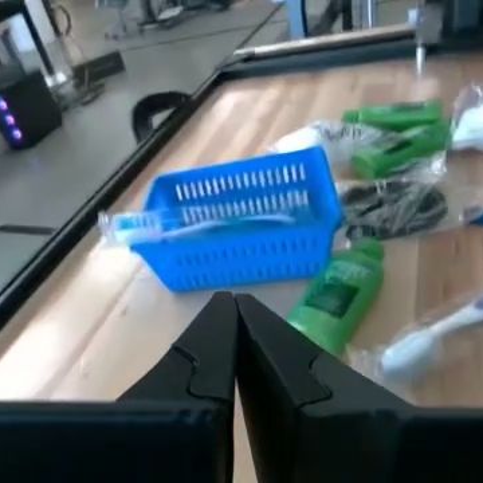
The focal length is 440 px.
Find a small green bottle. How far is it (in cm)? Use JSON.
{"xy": [338, 299], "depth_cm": 27.8}
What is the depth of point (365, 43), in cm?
69.0
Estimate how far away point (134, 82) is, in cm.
403.4
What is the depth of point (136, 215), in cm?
32.2
